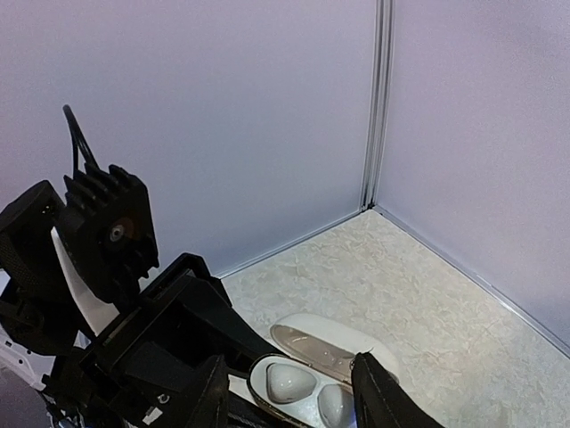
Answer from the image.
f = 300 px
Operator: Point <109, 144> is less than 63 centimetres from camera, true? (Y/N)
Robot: Y
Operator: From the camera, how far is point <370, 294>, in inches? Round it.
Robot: 22 inches
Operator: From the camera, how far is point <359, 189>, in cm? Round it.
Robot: 82 centimetres
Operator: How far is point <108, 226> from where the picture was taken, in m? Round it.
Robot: 0.10 metres
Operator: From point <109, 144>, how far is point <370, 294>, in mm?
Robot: 539 millimetres
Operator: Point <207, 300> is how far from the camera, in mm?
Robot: 146 millimetres
